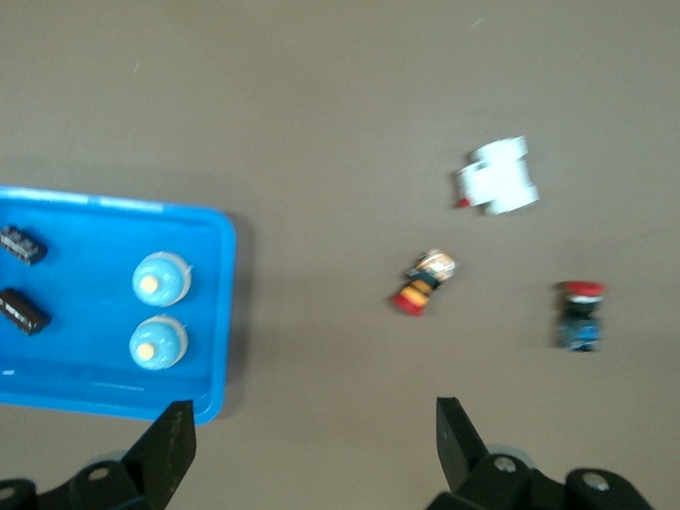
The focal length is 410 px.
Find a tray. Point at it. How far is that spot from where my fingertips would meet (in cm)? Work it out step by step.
Where the fingertips would meet: pixel (315, 406), depth ≈ 16.4 cm
Tray: pixel (74, 366), depth ≈ 52.5 cm
Forward = object depth - fingertip depth = 52.5 - 16.4 = 36.1 cm
Right of the fingertips ≈ -33.4 cm
Down from the fingertips ≈ 8.1 cm
Distance = √(forward² + right² + down²) = √(36.1² + (-33.4)² + 8.1²) = 49.8 cm
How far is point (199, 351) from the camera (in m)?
0.515
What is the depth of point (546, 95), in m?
0.475
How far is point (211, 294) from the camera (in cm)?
50.7
